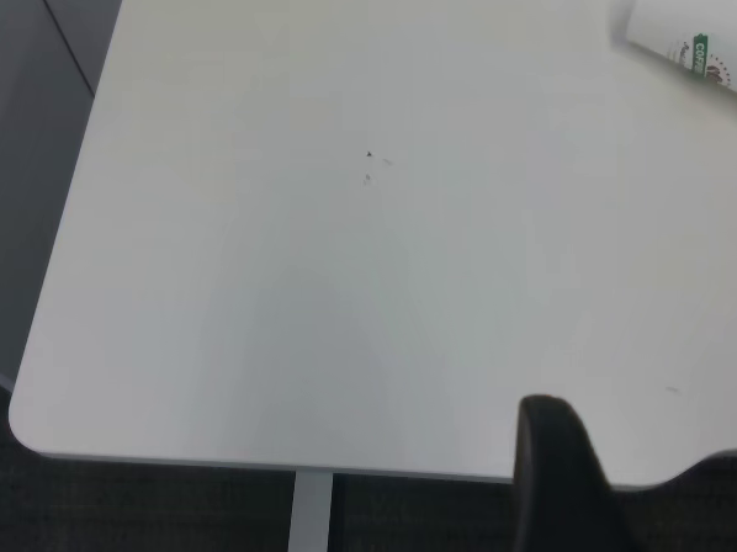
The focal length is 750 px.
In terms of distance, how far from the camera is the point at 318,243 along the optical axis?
544 mm

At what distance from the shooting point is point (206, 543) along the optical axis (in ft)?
4.213

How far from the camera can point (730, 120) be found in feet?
1.887

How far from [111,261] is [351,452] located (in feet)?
0.730

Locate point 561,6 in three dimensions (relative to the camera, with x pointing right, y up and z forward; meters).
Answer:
(0.161, 0.225, 0.633)

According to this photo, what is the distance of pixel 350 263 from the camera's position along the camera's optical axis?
53.6 centimetres

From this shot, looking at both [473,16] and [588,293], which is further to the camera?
[473,16]

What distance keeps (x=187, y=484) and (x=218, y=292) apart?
2.945 feet

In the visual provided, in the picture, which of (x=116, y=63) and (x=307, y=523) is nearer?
(x=116, y=63)

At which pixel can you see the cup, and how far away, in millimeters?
(701, 36), 560 millimeters

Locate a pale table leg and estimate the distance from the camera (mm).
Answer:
(309, 521), 1269 mm

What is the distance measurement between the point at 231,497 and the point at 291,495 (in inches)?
4.10

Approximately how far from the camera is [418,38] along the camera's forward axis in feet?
2.050

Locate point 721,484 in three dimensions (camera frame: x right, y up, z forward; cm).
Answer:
(59.5, -35.3, 127.8)

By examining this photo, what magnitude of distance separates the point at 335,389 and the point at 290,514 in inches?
34.49

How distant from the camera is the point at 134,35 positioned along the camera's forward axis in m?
0.640

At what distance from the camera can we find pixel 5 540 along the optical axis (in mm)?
1306

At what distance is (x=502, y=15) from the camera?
632 millimetres
